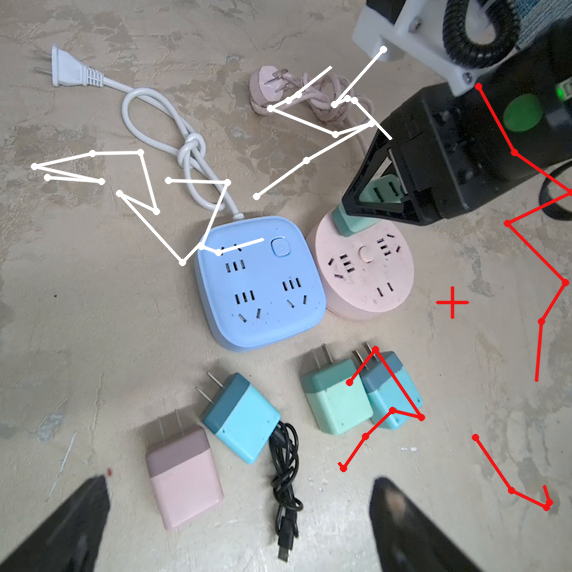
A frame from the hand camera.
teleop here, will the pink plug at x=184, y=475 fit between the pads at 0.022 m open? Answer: No
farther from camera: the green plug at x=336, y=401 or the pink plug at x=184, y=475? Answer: The green plug
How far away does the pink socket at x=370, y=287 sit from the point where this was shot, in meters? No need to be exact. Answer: 0.28 m
